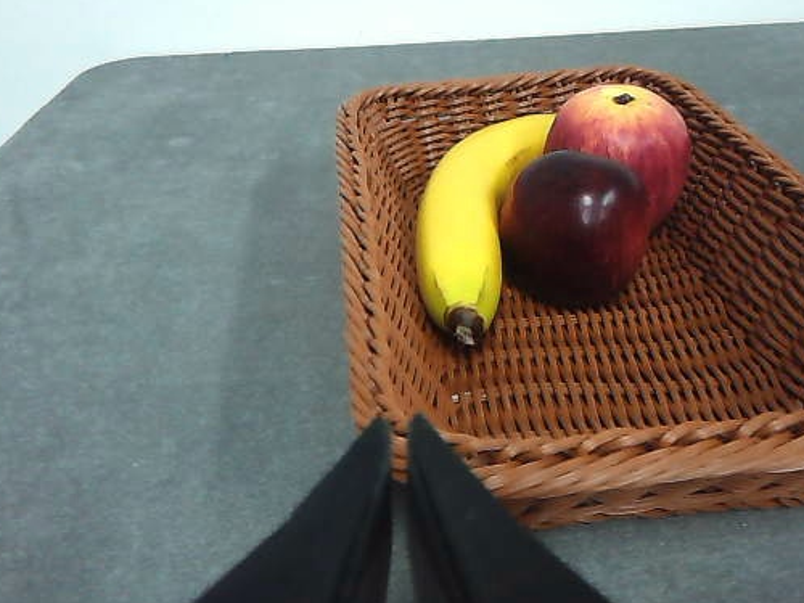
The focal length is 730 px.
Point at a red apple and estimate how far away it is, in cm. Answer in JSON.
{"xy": [624, 124], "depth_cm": 33.5}
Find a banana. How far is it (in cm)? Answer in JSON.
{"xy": [457, 217], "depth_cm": 31.4}
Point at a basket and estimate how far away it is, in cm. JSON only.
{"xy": [735, 383], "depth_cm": 28.2}
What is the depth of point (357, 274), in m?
0.259
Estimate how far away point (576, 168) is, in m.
0.305
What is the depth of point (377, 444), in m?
0.110
